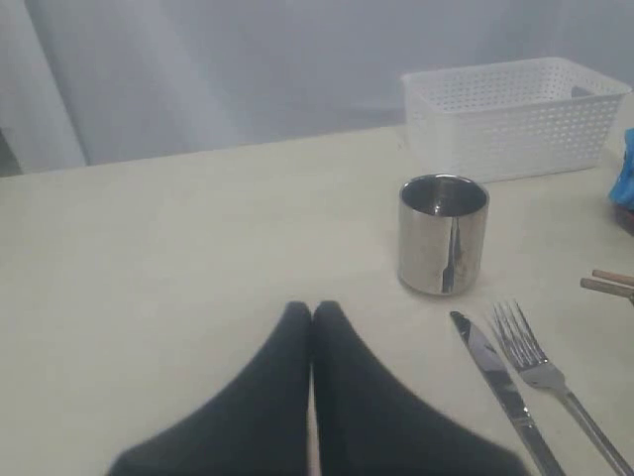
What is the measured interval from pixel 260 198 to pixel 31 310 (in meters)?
0.25

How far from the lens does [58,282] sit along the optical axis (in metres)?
0.46

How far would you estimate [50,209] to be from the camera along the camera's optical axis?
584 millimetres

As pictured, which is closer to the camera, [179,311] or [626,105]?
[179,311]

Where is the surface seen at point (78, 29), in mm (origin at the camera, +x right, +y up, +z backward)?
(-320, 252, -667)

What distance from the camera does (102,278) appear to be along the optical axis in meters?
0.46

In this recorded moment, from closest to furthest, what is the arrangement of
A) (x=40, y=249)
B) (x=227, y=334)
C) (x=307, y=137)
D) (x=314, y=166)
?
(x=227, y=334)
(x=40, y=249)
(x=314, y=166)
(x=307, y=137)

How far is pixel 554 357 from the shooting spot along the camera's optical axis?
34.1cm

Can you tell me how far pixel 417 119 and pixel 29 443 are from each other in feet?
1.58

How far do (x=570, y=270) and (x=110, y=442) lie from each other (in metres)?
0.38

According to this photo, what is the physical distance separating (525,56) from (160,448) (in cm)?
86.1

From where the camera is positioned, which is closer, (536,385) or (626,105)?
(536,385)

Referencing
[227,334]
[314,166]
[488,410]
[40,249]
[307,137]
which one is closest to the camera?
[488,410]

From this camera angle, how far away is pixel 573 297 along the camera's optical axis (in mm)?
388

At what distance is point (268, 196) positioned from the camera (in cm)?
56.7

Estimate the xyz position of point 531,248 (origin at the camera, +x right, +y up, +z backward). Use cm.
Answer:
(19.6, -2.9, -44.6)

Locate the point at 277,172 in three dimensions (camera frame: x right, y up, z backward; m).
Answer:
(-0.048, 0.056, -0.621)

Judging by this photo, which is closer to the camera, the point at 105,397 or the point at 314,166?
the point at 105,397

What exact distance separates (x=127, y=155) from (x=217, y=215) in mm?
326

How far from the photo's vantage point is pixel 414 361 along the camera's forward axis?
0.35 meters

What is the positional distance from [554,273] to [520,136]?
0.17 meters

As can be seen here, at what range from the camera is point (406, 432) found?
6.1 cm

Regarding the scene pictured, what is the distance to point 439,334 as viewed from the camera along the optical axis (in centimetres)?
36.5
